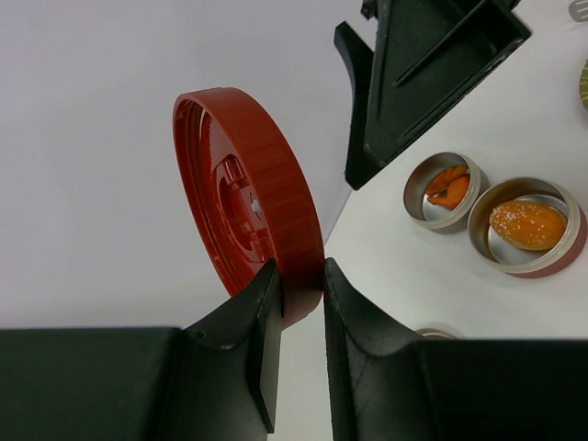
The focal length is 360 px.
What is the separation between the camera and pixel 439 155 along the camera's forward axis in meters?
0.527

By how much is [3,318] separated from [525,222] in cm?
71.1

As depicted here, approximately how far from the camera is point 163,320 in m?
0.636

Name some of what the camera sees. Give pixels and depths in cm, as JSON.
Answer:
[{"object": "food", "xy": [526, 223], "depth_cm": 39.6}, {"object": "red lid", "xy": [248, 243], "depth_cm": 18.9}]

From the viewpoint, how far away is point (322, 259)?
0.443 ft

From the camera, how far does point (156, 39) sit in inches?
20.00

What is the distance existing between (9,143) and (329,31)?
20.37 inches

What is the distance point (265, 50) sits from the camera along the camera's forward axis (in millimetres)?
584

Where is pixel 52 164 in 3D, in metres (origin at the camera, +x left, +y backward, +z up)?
(0.342, -0.494, 0.078)

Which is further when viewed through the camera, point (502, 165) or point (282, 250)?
point (502, 165)

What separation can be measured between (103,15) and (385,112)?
0.483 m

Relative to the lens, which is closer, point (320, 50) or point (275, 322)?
point (275, 322)

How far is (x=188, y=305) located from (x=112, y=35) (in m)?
0.442

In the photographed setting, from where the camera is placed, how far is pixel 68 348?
0.034m

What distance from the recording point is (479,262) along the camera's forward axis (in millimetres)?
478

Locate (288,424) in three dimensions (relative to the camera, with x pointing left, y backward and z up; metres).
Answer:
(0.002, -0.074, -0.042)

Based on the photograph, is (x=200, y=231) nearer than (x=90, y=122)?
Yes

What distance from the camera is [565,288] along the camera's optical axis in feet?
1.286
